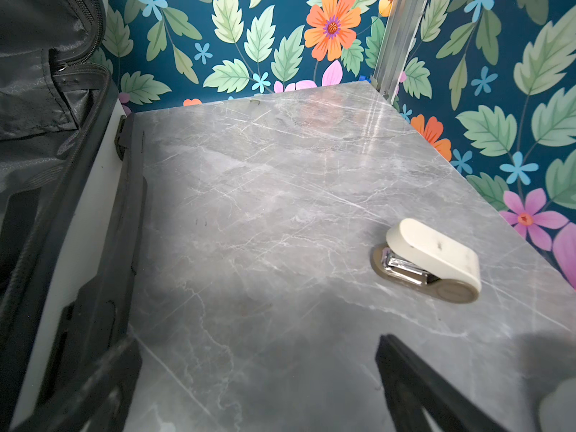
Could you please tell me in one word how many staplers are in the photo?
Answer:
One
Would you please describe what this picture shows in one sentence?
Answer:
A small cream stapler rests on a grey marbled surface, with a black bag or case on the left and a dark teal floral pattern behind, while dark gripper fingers show at the bottom edge.
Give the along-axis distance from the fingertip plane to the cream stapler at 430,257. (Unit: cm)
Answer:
6.6
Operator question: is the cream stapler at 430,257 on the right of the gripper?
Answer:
Yes
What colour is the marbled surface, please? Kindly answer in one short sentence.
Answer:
The marbled surface is grey with pale veins.
